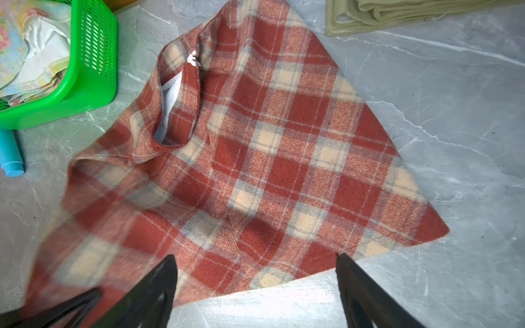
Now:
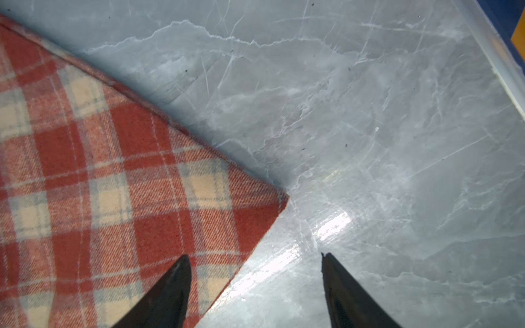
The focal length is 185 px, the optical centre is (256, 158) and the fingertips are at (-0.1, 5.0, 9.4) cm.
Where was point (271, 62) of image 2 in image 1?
[444, 155]
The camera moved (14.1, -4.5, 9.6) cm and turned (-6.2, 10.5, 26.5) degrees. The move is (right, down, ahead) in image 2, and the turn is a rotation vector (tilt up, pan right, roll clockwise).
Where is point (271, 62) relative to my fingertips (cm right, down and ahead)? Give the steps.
Match in image 1: (444, 155)
Lens distortion: small
With the camera's turn undone = (444, 155) rotated by (6.2, -10.5, -26.5) degrees = (368, 70)
Parallax in x = 368 - 271 = 97 px
Pixels from centre = 368 - 256 = 112 px
Depth = (focal length * move right - pixels from centre * move ahead) / parallax = (185 * 14.1 - 112 * 9.6) / 97 = (2608.5 - 1075.2) / 97 = 1533.3 / 97 = 15.8 cm
Right of the camera ~ 1.3 cm
Down from the camera ~ -7.7 cm
From the fingertips = (right, down, depth) - fingertips = (1.3, -7.7, 15.8) - (-0.1, 5.0, 9.4) = (1.4, -12.7, 6.4) cm
Between the fingers? no
